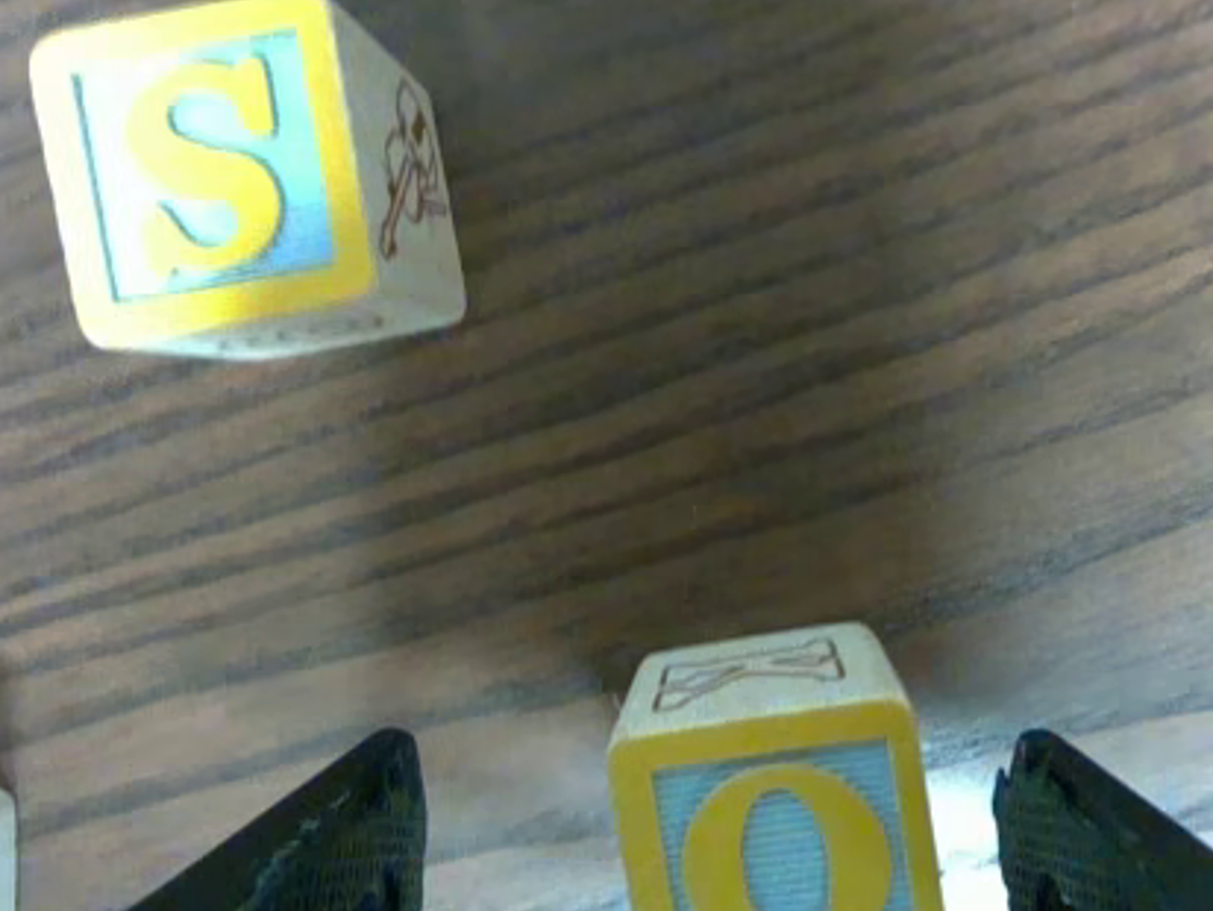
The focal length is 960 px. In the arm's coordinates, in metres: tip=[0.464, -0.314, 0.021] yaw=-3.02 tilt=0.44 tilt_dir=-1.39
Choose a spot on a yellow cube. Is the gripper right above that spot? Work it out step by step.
Yellow cube: pixel (770, 809)
Where the gripper would land: (693, 786)
Gap right in the picture ≈ 0.007 m
Gap up in the picture ≈ -0.001 m
Picture right, in the arm's axes = (cos(yaw), sin(yaw)) = (cos(-3.02), sin(-3.02)) = (-0.993, -0.121)
Picture up, in the arm's axes = (-sin(yaw), cos(yaw)) = (0.121, -0.993)
Move = gap right · picture right + gap up · picture up = 0.007 · (-0.993, -0.121) + (-0.001) · (0.121, -0.993) = (-0.007, 0.000) m
New position = tip + move = (0.464, -0.314) + (-0.007, 0.000) = (0.457, -0.314) m
Length of the move = √((-0.007)² + 0.000²) = 0.007 m
Lined up (within 0.02 m)? 0.007 < 0.02, so yes
